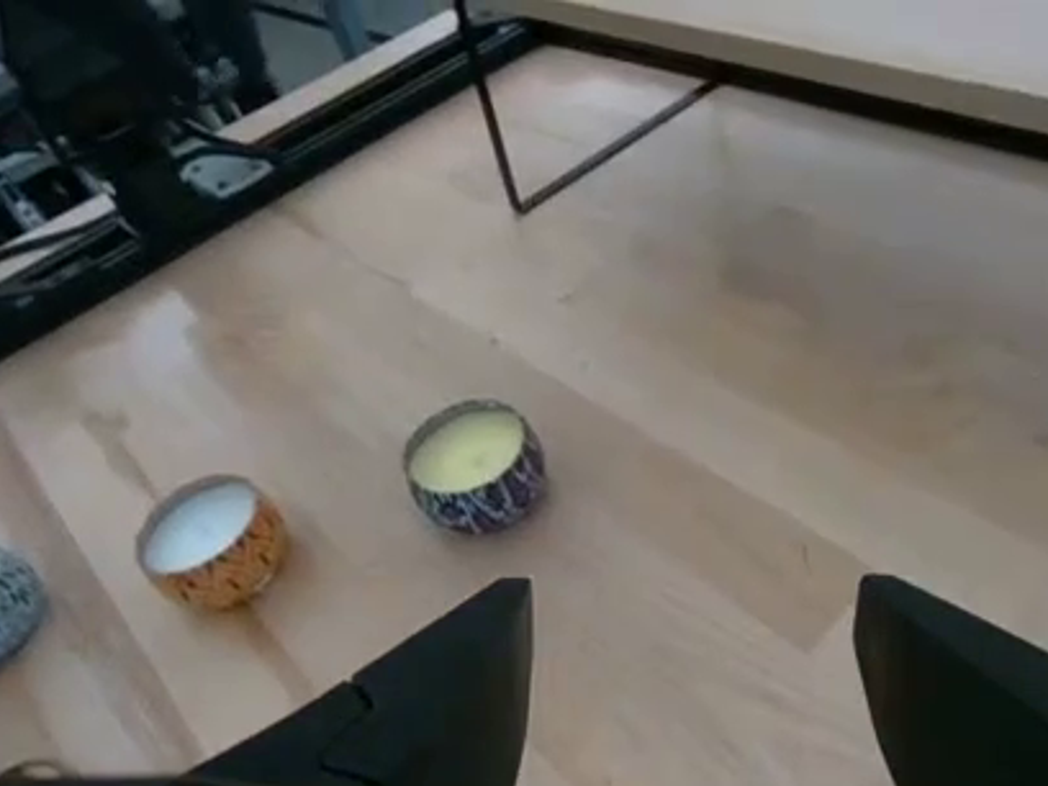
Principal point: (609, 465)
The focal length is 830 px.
(1) Hey, could you tell me where the patterned round tin candle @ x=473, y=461 sits relative to the gripper camera? Give me x, y, z in mm, with the axes defined as x right, y down, z forward.
Solution: (-62, -3, 377)
